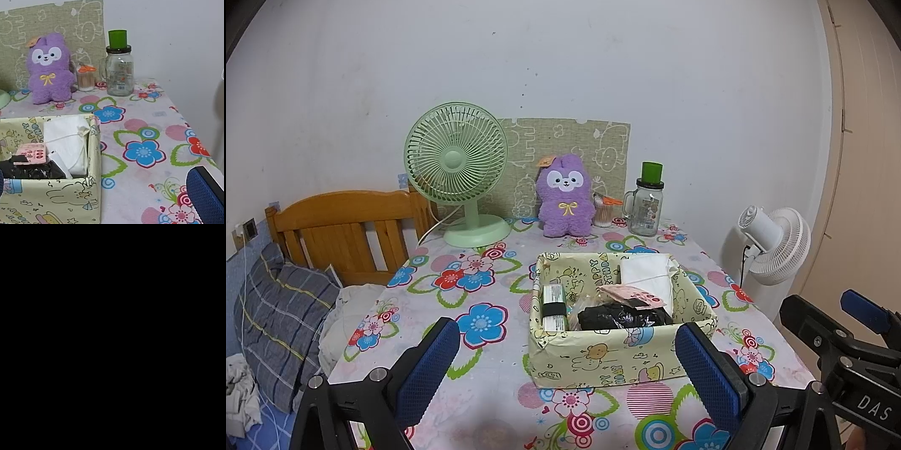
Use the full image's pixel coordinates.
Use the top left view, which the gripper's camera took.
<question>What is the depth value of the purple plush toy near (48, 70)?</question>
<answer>around 25.4 inches</answer>
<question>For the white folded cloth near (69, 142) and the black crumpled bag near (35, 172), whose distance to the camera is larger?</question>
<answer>the white folded cloth</answer>
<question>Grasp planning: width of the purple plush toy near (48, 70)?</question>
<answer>around 5.4 inches</answer>
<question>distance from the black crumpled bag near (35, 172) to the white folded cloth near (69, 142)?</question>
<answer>around 3.1 inches</answer>
